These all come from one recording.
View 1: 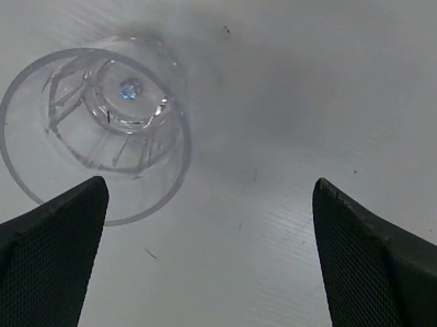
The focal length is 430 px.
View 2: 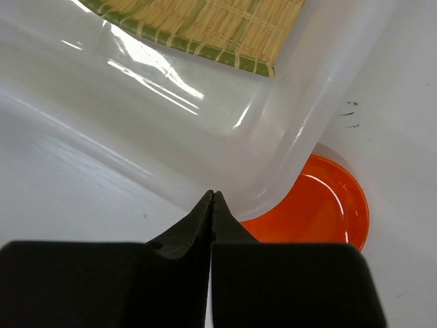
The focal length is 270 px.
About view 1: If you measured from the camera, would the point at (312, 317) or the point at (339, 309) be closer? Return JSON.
{"estimate": "point at (339, 309)"}
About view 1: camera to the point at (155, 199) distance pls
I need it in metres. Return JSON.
{"estimate_m": 0.299}
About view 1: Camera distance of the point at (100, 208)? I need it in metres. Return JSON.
{"estimate_m": 0.145}
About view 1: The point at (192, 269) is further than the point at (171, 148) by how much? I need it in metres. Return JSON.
{"estimate_m": 0.043}
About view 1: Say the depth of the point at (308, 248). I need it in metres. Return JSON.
{"estimate_m": 0.315}
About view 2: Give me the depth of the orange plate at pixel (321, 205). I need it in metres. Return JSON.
{"estimate_m": 0.281}
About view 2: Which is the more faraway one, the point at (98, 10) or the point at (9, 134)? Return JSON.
{"estimate": "point at (9, 134)"}
